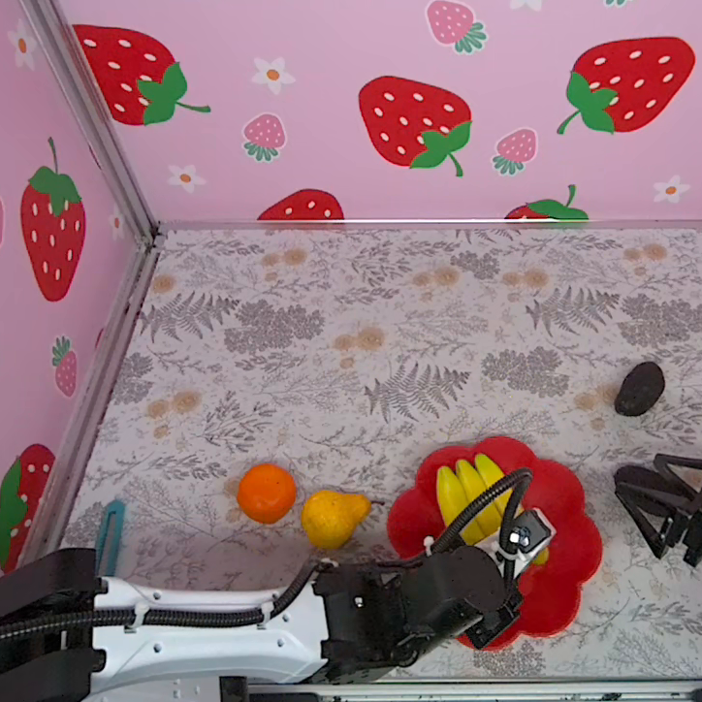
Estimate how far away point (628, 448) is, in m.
0.974
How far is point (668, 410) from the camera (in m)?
1.012
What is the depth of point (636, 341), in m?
1.088
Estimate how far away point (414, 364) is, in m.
1.065
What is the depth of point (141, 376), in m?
1.047
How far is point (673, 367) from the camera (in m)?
1.059
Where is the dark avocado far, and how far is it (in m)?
(641, 387), 0.995 m
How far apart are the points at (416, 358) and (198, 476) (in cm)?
34.6
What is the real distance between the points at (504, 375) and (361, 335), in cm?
23.2
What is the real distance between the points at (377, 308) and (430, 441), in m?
0.250
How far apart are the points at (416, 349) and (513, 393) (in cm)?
16.4
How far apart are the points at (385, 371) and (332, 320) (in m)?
0.133
